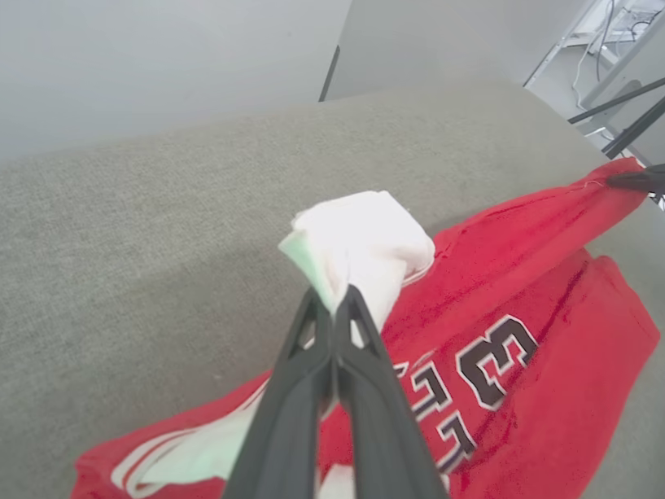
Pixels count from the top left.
**Question:** Which is closer: the surface at x=420, y=141, the surface at x=170, y=405?
**Answer:** surface at x=170, y=405

**Question:** Which is closer: the surface at x=50, y=144, the surface at x=27, y=41?
**Answer:** surface at x=27, y=41

**Question:** Which is closer: the surface at x=221, y=8, the surface at x=583, y=442?
**Answer:** surface at x=583, y=442

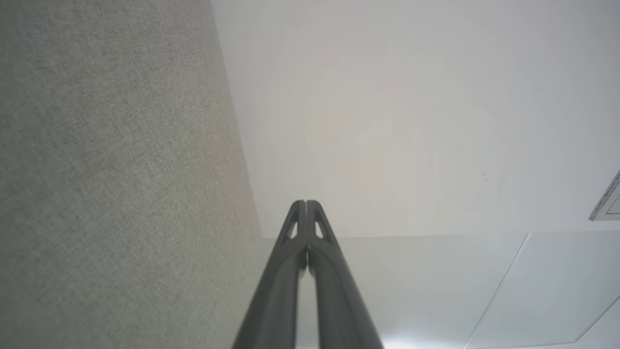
**Question:** Which is closer: the surface at x=523, y=17, the surface at x=142, y=266?
**Answer:** surface at x=142, y=266

**Question:** Which is closer: the surface at x=125, y=269, the surface at x=86, y=290?
**Answer:** surface at x=86, y=290

**Question:** Which is closer: the surface at x=88, y=205, the surface at x=138, y=133?
**Answer:** surface at x=88, y=205

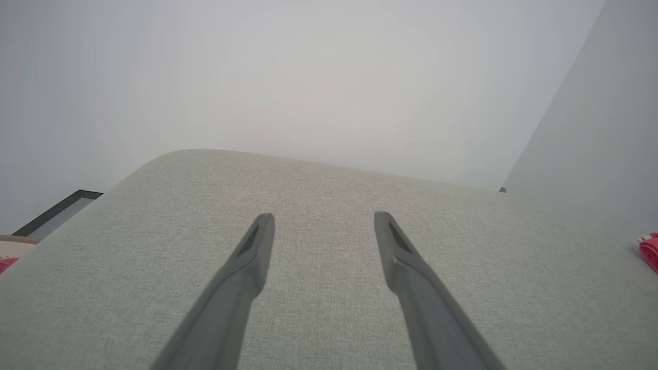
**Question:** Which is closer: the surface at x=105, y=90, the surface at x=400, y=238?
**Answer:** surface at x=400, y=238

**Question:** Which is closer: the surface at x=132, y=186, the surface at x=271, y=67?
**Answer:** surface at x=132, y=186

**Question:** Which is closer: the surface at x=249, y=91, the surface at x=460, y=283?
**Answer:** surface at x=460, y=283

